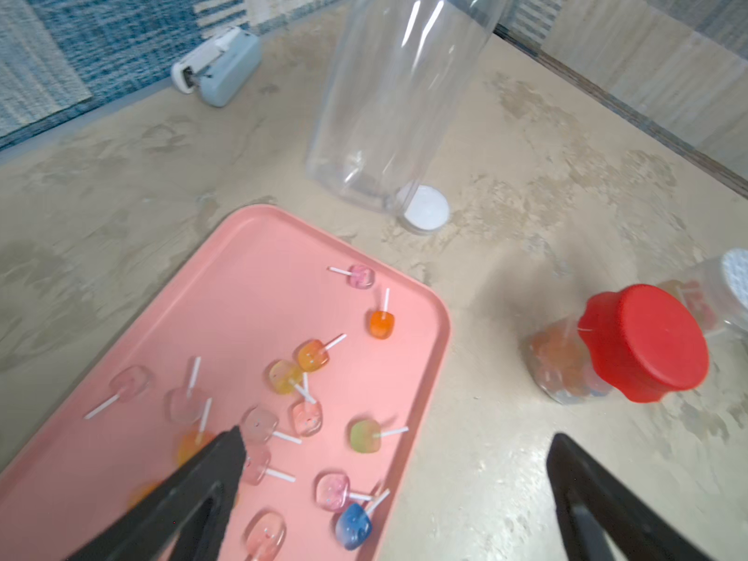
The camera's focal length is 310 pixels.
Relative to the stapler seen at (219, 65), is the red lid seen at (640, 332) closer to or farther from the camera?
Answer: Closer.
With the red lid seen at (640, 332) as reference, answer right or left: where is the stapler seen at (219, 65) in the image?
Answer: Left.
Which horizontal direction in the frame leads the red lid seen at (640, 332) to the pink tray seen at (253, 297)?
Answer: Left.
Is the red lid seen at (640, 332) small enough across to fit between gripper fingers set to 4 centimeters? (yes/no)
Answer: No.
